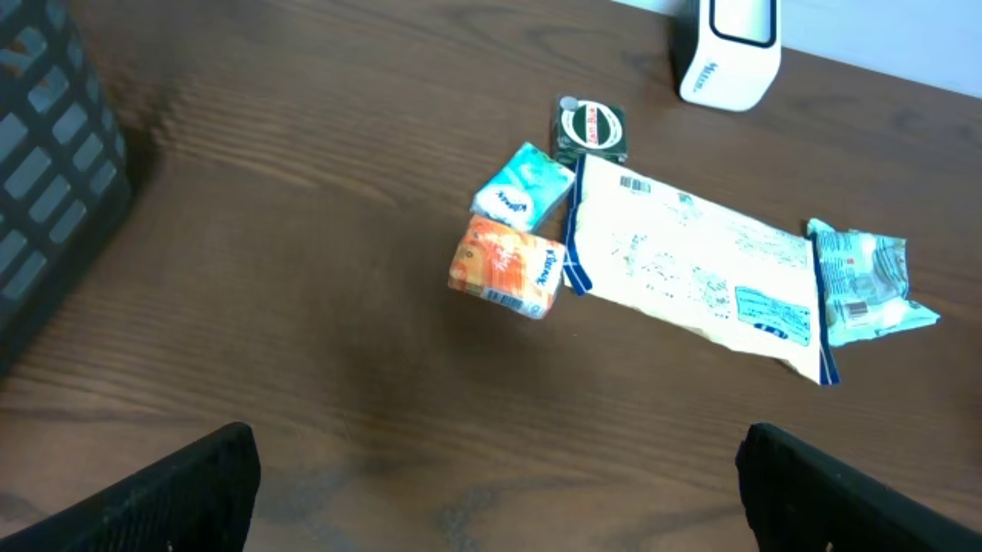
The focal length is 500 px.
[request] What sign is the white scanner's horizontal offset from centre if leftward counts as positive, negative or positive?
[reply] Negative.
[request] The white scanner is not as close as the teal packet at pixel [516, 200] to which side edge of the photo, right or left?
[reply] Left.
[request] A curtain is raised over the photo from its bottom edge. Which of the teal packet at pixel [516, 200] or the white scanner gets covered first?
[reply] The teal packet.
